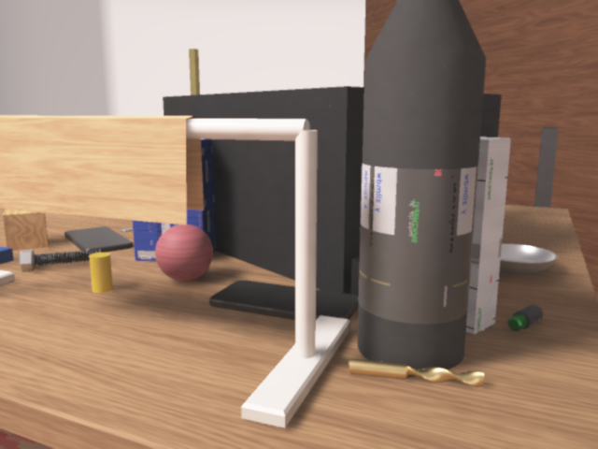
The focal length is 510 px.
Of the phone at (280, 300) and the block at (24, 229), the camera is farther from the block.
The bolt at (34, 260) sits 64.1 centimetres from the camera.
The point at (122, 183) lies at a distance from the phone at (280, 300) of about 19.8 centimetres.
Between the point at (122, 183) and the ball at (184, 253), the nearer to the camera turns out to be the point at (122, 183).
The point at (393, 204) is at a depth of 37.0 centimetres.
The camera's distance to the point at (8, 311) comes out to 51.2 centimetres.
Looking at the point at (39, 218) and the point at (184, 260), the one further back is the point at (39, 218).
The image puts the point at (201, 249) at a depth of 58.1 centimetres.
